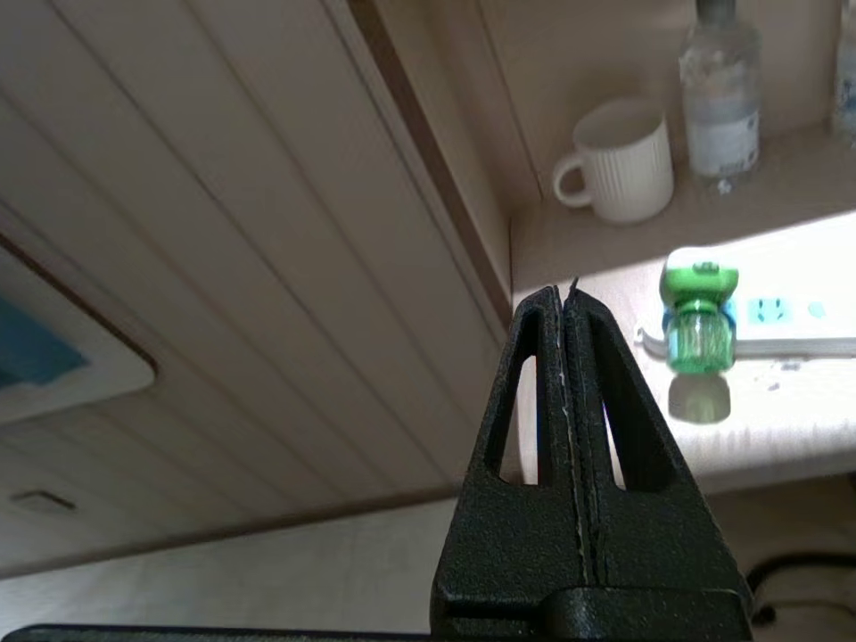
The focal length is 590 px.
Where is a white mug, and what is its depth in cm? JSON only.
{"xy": [621, 157], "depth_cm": 55.8}
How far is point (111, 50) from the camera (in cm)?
60.7
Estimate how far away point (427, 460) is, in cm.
124.6
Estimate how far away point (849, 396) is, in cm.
43.0
